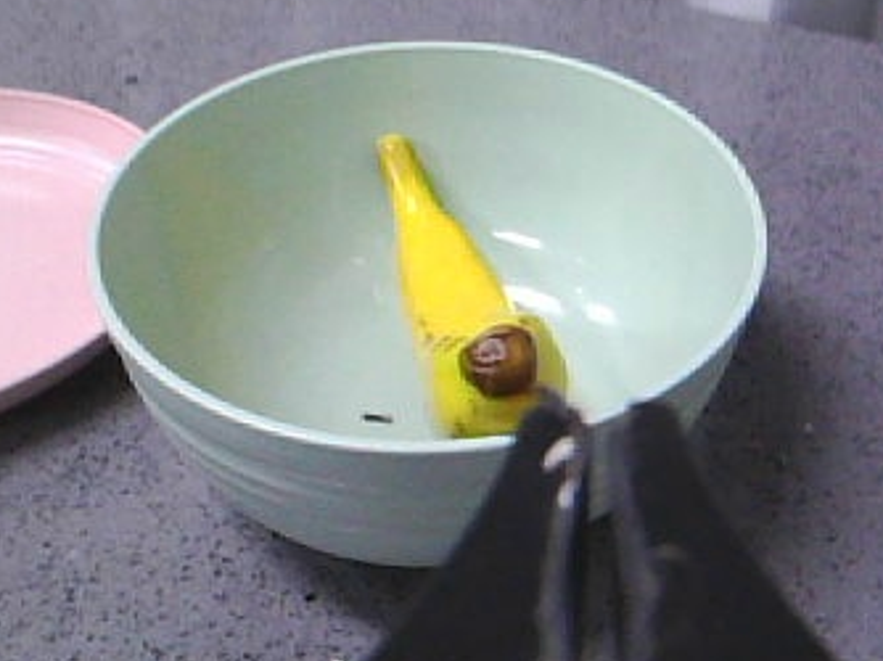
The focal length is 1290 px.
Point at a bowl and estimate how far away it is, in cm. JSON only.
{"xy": [244, 228], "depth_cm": 43.5}
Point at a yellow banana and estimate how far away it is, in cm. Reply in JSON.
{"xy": [490, 352], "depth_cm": 30.2}
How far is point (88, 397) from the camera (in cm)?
44.0
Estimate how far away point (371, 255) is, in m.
0.467
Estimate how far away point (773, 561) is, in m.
0.403
